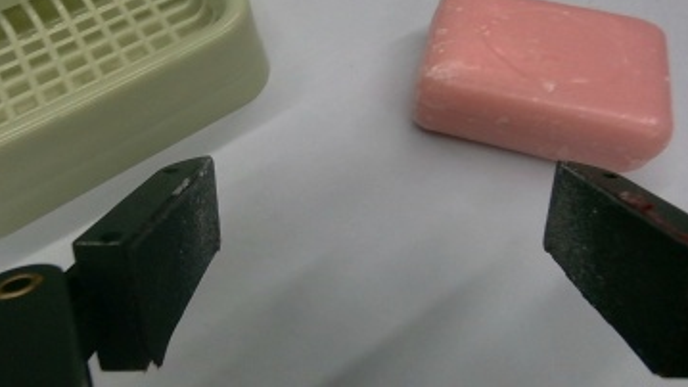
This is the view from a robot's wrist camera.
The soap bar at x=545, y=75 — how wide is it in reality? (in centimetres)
7.4 centimetres.
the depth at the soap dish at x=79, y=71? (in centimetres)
14.4 centimetres.
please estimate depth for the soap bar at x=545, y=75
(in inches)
5.0 inches.
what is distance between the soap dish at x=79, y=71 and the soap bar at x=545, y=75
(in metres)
0.155 metres.
